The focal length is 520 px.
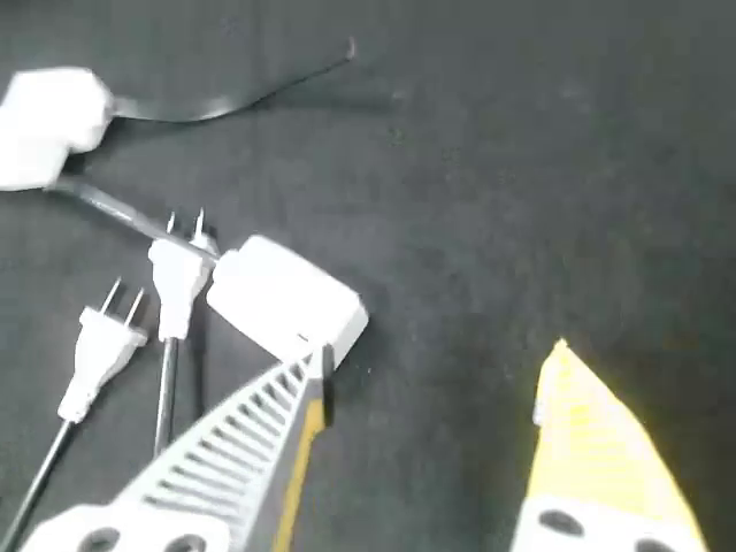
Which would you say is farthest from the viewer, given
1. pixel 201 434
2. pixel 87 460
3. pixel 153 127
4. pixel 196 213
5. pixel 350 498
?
pixel 153 127

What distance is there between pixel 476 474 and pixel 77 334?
0.16 m

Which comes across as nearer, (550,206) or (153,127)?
(550,206)

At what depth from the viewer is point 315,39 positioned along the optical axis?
0.743 feet

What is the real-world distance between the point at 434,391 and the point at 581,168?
3.50 inches

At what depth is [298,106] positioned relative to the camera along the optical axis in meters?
0.22

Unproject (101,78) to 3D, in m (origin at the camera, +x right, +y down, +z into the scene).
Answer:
(-0.123, -0.093, 0.255)

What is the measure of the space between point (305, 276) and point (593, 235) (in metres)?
0.09

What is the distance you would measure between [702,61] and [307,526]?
199 millimetres

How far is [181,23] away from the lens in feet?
0.83

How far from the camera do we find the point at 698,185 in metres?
0.16

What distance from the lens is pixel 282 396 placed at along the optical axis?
0.340 ft

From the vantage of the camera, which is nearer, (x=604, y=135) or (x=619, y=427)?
(x=619, y=427)

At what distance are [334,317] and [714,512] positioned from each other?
0.372 ft

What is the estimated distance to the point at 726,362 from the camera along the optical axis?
0.14 metres

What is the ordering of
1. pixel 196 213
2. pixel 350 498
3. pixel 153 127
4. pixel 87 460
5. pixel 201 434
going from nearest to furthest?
pixel 201 434, pixel 350 498, pixel 87 460, pixel 196 213, pixel 153 127

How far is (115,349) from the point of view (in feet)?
0.63

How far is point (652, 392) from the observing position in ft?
0.48

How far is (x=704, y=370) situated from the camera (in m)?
0.15

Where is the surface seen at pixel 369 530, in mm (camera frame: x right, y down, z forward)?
(4, 76, 154)

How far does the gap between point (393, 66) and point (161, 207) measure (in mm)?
111

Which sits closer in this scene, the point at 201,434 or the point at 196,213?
the point at 201,434

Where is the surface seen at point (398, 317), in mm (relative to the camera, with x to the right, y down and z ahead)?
(14, 16, 175)
